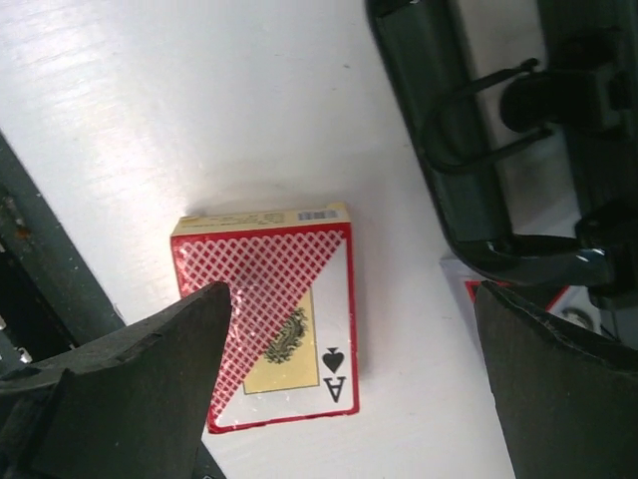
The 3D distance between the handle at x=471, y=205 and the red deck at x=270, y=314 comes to 8.6 cm.
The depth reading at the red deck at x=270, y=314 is 16.5 cm.
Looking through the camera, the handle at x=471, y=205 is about 15.6 cm away.
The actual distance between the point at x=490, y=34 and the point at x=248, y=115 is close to 9.4 cm.
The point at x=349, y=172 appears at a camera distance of 17.0 cm.
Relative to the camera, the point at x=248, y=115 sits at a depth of 16.0 cm.
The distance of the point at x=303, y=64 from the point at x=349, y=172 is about 4.3 cm.
